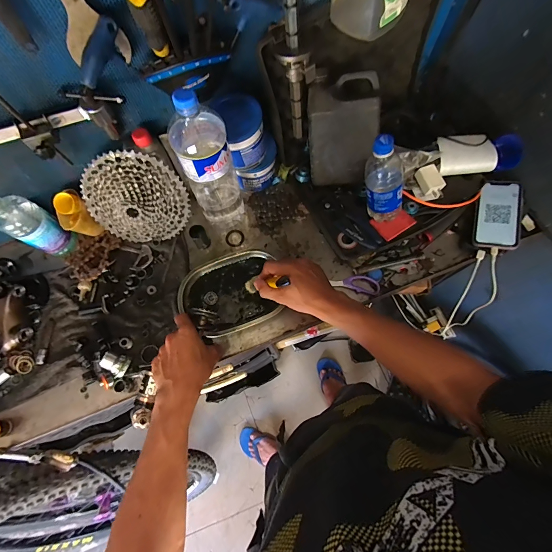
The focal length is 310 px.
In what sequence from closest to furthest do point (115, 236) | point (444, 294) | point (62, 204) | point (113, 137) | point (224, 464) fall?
point (113, 137) < point (62, 204) < point (115, 236) < point (444, 294) < point (224, 464)

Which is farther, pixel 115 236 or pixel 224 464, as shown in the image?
pixel 224 464

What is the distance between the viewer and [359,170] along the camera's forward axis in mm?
599

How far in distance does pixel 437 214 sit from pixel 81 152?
69.4 cm

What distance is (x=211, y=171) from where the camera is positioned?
1.649ft

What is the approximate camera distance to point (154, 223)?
63.7cm

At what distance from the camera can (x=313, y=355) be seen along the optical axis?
4.738 feet

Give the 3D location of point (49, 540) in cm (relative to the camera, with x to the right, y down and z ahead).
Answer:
(-76.5, 89.5, 105.4)

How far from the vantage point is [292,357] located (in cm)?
138.9

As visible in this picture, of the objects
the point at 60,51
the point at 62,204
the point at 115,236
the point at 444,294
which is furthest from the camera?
the point at 444,294

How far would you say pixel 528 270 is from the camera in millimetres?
696

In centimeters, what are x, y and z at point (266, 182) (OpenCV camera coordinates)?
(-2.1, -21.3, 70.7)

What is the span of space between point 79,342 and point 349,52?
75.9 cm

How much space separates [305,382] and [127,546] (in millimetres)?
1091

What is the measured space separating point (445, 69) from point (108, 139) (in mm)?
711

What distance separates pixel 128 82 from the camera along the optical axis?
0.496 m

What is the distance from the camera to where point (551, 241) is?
0.637 m

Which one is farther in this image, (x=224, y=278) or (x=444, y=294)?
(x=444, y=294)

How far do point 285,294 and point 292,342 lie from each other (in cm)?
59.3

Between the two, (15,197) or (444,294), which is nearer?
(15,197)

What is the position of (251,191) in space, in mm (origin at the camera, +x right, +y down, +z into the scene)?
(-56, -193, 710)

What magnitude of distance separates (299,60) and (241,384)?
1050 mm

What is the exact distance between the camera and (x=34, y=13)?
0.381 metres
